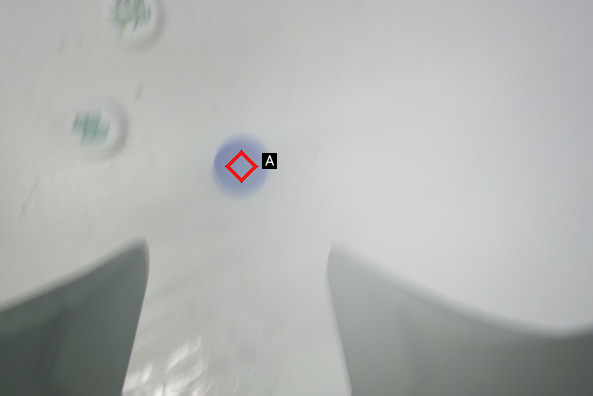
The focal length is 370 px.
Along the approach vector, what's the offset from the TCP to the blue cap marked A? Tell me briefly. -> 67 millimeters in the pointing direction.
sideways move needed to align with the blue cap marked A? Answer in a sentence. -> I'd say 2 millimeters right.
